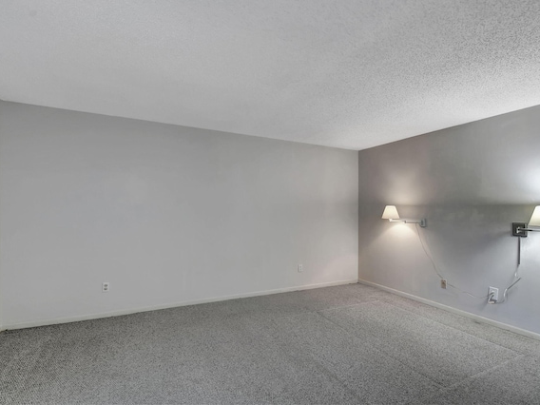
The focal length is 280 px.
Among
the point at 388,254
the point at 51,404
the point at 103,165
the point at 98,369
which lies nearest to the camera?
the point at 51,404

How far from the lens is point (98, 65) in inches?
86.6

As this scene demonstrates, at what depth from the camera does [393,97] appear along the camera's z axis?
2.79 m

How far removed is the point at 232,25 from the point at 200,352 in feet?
8.63

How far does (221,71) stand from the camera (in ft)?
7.55

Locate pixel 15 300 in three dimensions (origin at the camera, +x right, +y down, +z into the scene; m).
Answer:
(-2.73, 1.06, 2.97)

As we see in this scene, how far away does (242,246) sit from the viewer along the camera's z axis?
4174 mm

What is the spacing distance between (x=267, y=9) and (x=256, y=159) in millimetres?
2769

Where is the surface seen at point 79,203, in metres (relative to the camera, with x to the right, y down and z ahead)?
(-2.23, 0.02, 3.25)

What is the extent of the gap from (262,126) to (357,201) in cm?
242

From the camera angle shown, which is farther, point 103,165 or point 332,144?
point 332,144

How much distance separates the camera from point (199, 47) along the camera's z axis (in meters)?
1.94

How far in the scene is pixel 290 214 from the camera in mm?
4564

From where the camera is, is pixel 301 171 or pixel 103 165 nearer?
pixel 103 165

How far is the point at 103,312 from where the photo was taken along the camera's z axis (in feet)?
10.9

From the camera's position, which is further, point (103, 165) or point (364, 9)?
point (103, 165)

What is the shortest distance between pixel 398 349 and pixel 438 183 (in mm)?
2321

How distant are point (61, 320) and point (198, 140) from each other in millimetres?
2702

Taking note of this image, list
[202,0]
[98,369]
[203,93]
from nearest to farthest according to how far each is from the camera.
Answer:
[202,0] < [98,369] < [203,93]

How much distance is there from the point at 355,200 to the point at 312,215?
3.23 feet

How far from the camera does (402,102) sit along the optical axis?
2900mm

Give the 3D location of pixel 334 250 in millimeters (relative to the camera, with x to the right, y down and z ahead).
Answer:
(1135, 851, 4926)

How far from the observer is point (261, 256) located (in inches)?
170
